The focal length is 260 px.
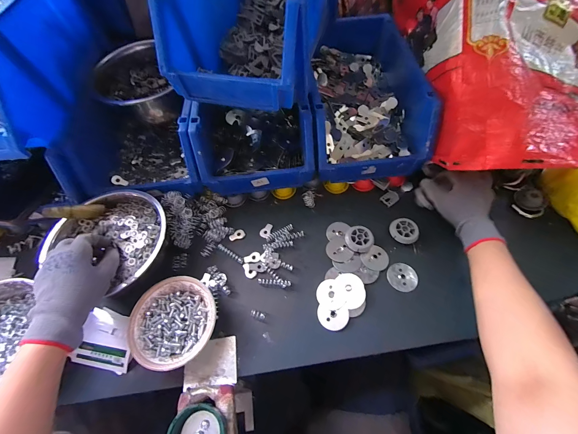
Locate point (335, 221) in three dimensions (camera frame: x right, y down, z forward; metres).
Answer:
(0.087, 0.008, 0.479)

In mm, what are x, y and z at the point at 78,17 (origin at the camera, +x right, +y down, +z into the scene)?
(-385, -364, 468)

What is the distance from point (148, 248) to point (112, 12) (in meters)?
0.495

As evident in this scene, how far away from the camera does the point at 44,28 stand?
40.5cm

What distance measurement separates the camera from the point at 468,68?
38.2 centimetres

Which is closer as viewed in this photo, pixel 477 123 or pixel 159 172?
pixel 477 123

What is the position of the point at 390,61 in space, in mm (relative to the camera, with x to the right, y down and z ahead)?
(218, -335, 552)

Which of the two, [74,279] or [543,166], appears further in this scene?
[543,166]

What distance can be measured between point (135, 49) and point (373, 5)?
50.8cm

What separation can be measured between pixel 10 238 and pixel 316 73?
2.301 ft

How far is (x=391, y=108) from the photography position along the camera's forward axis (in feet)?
1.705

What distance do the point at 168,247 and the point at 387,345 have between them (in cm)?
38.7

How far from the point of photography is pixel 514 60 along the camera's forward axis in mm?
374

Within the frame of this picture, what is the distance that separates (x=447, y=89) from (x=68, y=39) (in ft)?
2.123

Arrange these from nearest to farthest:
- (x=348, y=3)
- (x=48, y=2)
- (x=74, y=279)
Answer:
(x=74, y=279) → (x=48, y=2) → (x=348, y=3)

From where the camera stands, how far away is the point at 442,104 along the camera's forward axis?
0.409m

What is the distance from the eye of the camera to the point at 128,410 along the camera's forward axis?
69.8cm

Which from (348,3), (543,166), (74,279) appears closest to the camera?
(74,279)

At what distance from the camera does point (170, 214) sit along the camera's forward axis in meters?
0.475

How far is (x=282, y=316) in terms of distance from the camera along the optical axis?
0.403 m

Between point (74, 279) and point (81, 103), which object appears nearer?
point (74, 279)

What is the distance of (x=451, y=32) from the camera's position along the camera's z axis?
0.397 m

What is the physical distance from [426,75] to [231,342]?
53.5 centimetres
